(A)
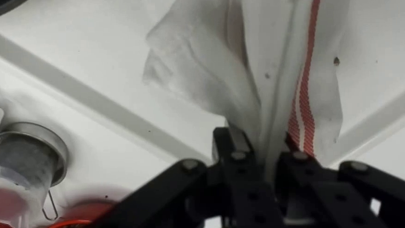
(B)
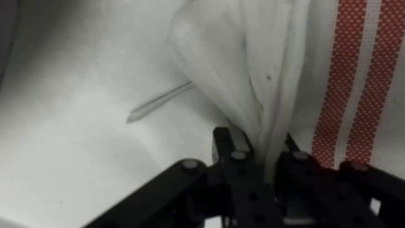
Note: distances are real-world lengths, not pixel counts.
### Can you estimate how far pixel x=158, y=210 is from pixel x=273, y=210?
~3.2 cm

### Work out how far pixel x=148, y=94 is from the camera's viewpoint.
~17.9 cm

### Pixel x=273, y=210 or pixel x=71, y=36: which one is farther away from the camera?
pixel x=71, y=36

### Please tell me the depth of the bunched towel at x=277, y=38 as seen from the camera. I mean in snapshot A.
~14.1 cm

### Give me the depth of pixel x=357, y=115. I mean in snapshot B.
~17.6 cm

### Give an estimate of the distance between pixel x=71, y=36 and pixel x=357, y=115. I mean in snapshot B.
~14.8 cm

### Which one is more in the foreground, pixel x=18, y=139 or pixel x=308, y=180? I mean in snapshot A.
pixel x=308, y=180

